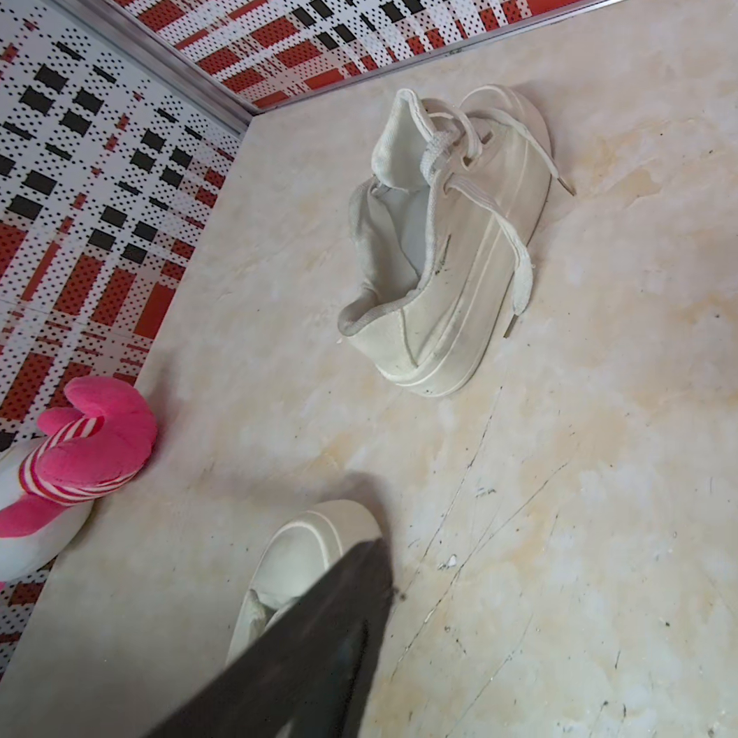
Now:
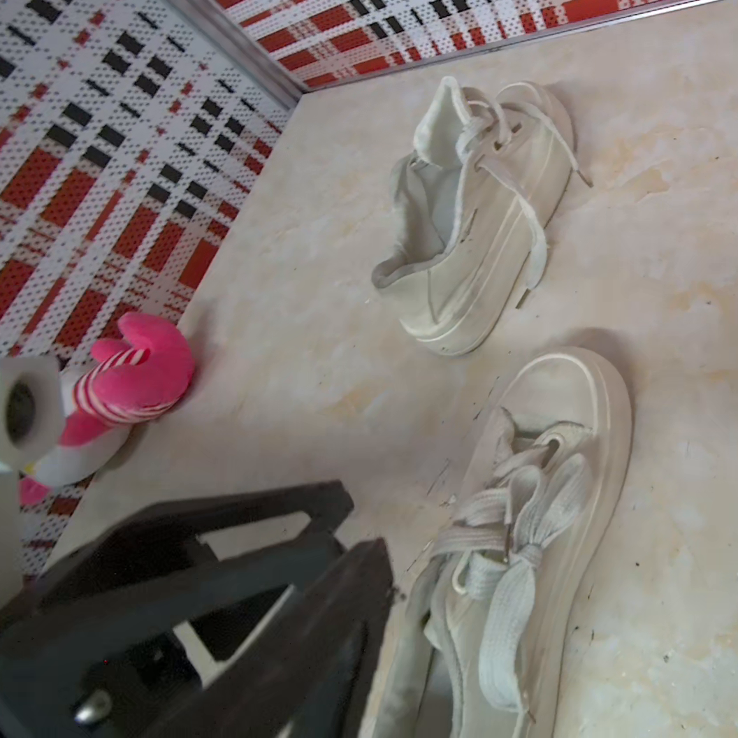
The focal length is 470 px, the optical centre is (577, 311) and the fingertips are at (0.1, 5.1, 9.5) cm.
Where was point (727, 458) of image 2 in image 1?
out of view
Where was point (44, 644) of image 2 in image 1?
out of view
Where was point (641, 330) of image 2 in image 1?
[646, 353]
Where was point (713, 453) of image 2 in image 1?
out of view
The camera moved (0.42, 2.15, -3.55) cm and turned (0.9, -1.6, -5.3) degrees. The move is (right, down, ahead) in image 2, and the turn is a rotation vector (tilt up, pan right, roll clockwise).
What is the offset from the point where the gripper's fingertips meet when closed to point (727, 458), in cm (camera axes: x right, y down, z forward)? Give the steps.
Match in image 1: out of view, so can't triangulate
Depth ~ 28.5 cm
Right of the camera ~ 9.1 cm
Down from the camera ~ 8.3 cm
Offset = (right, down, depth) - fingertips = (9.1, 8.3, 28.5) - (0.1, 5.1, 9.5) = (9.0, 3.2, 19.0) cm
Between the fingers? no
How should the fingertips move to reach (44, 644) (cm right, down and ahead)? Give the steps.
Match in image 1: out of view, so can't triangulate
Depth ~ 12.3 cm
Right of the camera ~ -14.0 cm
Down from the camera ~ 8.1 cm
Offset = (right, down, depth) - fingertips = (-14.0, 8.1, 12.3) - (0.1, 5.1, 9.5) = (-14.1, 3.0, 2.8) cm
Between the fingers? no
